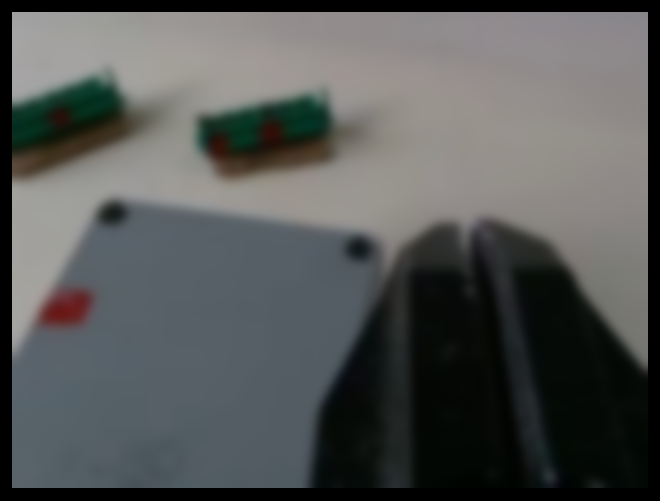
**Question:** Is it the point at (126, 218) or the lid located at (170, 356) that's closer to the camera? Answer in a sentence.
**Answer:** Between the point at (126, 218) and the lid located at (170, 356), the one more in the foreground is the lid located at (170, 356).

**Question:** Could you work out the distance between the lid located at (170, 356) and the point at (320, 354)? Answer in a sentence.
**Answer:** A straight line from the lid located at (170, 356) to the point at (320, 354) would be 3.2 centimetres long.

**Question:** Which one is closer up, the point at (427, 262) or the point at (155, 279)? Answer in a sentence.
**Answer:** Out of the point at (427, 262) and the point at (155, 279), closest to the camera is the point at (427, 262).

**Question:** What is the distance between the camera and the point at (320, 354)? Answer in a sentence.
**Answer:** From the viewpoint of this photo, the point at (320, 354) is 16.2 centimetres away.

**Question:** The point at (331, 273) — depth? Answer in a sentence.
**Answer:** The distance from the camera to the point at (331, 273) comes out to 17.5 centimetres.

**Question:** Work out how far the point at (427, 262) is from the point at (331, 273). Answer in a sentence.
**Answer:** The segment joining the point at (427, 262) and the point at (331, 273) has a length of 9.6 centimetres.

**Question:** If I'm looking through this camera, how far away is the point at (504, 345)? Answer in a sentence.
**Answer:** The point at (504, 345) appears at a camera distance of 6.9 centimetres.

